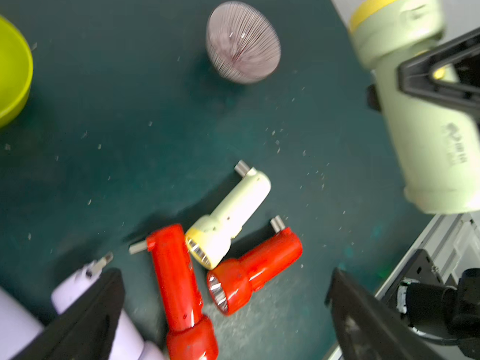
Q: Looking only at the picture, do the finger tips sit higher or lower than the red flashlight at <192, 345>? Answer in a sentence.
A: The finger tips are higher in the picture.
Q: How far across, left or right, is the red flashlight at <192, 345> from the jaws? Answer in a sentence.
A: I need to move sideways to line up with the red flashlight at <192, 345>, and the move is 3.1 cm left.
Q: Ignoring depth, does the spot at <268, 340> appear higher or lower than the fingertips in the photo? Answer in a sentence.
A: The spot at <268, 340> is lower in the photo.
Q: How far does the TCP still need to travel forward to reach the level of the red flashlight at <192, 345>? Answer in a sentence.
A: In the pointing direction, the distance still to close between the jaws and the red flashlight at <192, 345> is 6.0 cm.
